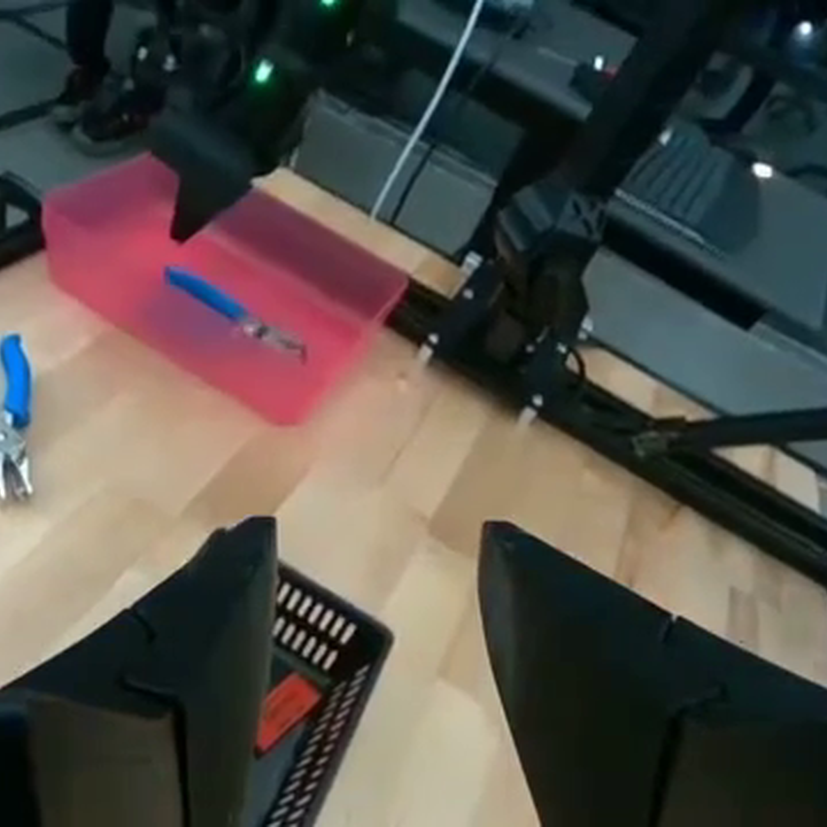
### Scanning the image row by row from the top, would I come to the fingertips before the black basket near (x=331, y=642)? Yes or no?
Yes.

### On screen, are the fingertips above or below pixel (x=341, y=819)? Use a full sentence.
In the photo, the fingertips are above pixel (x=341, y=819).

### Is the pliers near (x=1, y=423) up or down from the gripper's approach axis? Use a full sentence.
To aim directly at the pliers near (x=1, y=423), the end effector must shift, in its own frame, down.

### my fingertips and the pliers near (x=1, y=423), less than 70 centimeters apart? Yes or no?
yes

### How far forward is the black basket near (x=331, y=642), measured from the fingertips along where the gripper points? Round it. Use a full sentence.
The gripper's remaining advance to be level with the black basket near (x=331, y=642) is 10 inches.

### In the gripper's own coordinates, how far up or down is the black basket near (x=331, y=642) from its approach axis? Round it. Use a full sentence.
The up/down move of the end effector in its own frame that lines it up with the black basket near (x=331, y=642) is 8 inches down.

